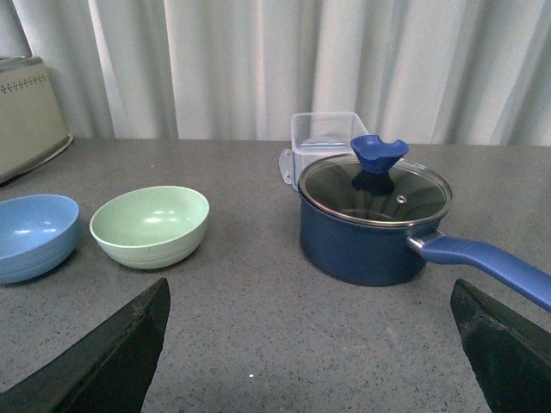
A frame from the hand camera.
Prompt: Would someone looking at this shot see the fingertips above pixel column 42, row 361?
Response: yes

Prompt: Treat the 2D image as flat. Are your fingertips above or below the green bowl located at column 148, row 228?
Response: below

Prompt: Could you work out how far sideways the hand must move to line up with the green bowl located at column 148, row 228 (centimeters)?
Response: 17.6 left

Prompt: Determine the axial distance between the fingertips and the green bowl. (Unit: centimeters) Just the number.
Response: 29.9

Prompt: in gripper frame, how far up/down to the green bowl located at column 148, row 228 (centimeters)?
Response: 17.4 down

